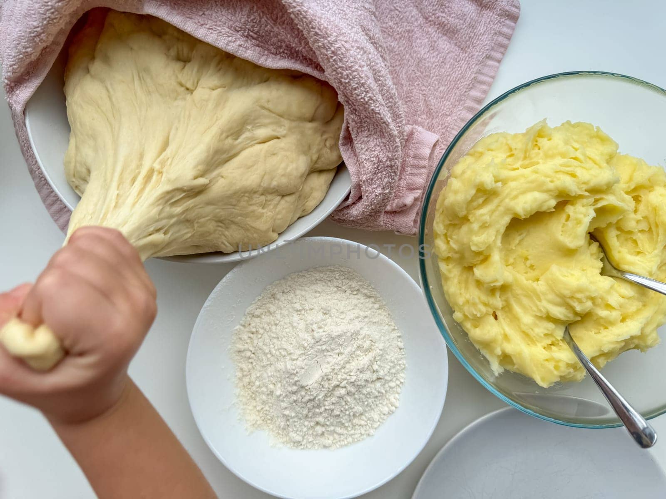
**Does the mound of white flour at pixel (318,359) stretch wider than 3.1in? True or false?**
True

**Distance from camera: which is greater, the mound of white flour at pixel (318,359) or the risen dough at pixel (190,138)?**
mound of white flour

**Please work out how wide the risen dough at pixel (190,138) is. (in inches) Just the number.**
7.9

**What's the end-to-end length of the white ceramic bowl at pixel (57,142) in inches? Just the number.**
9.2

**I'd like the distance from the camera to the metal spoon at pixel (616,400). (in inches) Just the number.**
16.3

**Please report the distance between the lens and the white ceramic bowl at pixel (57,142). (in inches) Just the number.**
18.6

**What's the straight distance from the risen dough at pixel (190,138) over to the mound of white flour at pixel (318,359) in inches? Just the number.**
7.9

